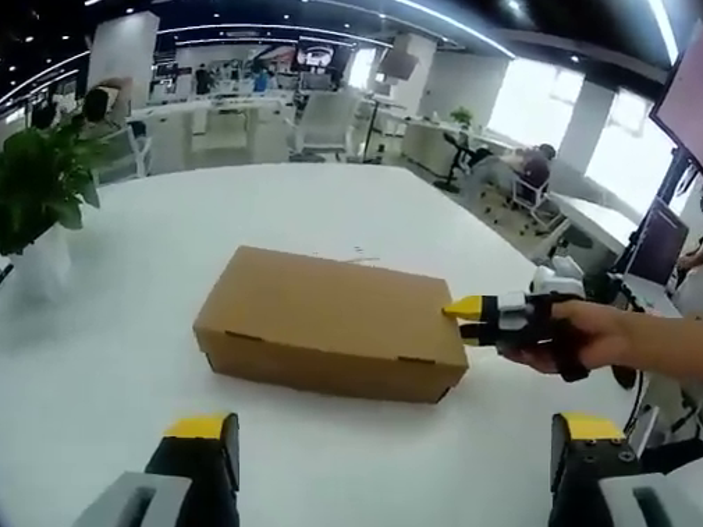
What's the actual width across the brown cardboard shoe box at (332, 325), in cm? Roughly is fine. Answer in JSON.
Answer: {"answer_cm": 17}
